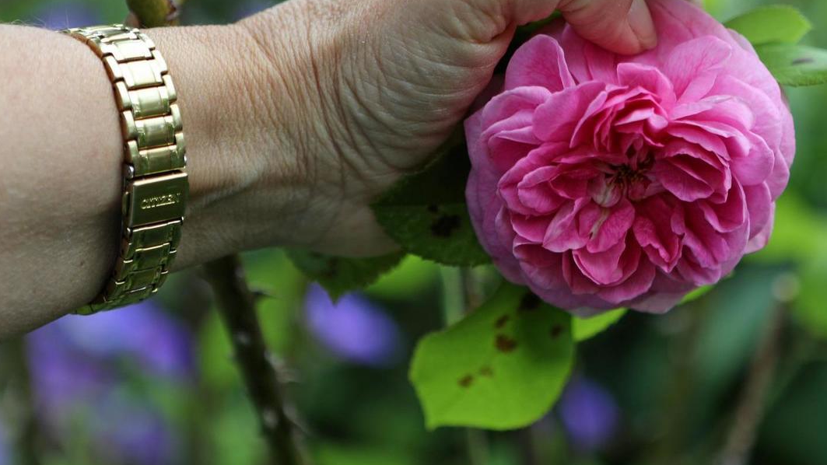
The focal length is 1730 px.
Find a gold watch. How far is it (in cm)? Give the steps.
Location: (143, 163)
Endpoints: (137, 32), (145, 298)
Span in pixels = √((145 - 137)² + (298 - 32)²) = 266 px
Actual span ≈ 5.6 cm
Depth = focal length · actual span / span in pixels = 1730 · 5.6 / 266 = 36.4 cm
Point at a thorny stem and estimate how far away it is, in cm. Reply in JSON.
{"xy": [261, 379], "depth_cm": 42.5}
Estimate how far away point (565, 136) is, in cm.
36.2
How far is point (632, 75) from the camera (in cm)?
36.7
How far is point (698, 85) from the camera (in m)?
0.367
